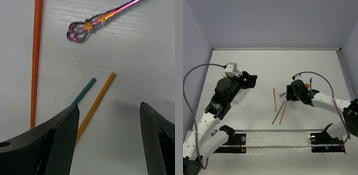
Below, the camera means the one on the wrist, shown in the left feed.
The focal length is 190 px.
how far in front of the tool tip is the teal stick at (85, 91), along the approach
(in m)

approximately 0.043 m

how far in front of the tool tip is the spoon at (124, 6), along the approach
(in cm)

approximately 8.6 cm

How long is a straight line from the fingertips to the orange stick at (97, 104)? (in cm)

approximately 5.5 cm

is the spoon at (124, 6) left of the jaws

no

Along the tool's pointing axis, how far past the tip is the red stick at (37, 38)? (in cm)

approximately 8.6 cm

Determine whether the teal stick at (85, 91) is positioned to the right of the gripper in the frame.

no

